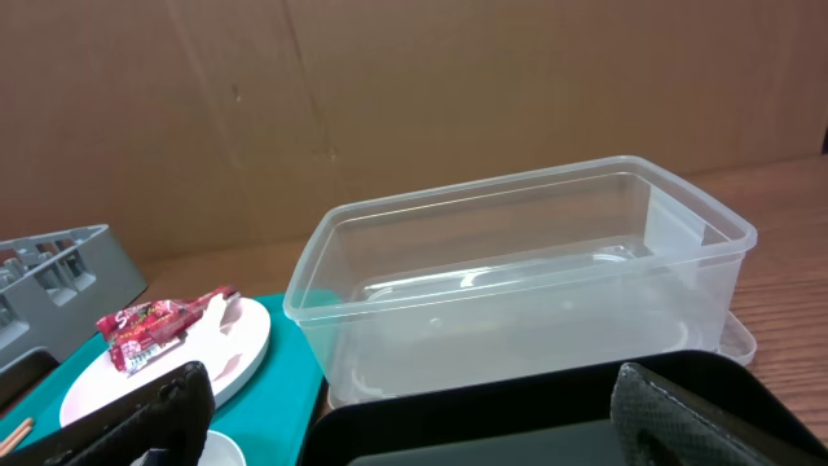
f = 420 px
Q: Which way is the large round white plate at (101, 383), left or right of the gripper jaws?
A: Hmm, left.
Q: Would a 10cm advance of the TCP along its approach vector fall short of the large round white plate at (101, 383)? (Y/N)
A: Y
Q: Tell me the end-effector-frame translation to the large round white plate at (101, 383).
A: Move the gripper 30.1cm left, 23.1cm down and 23.1cm forward.
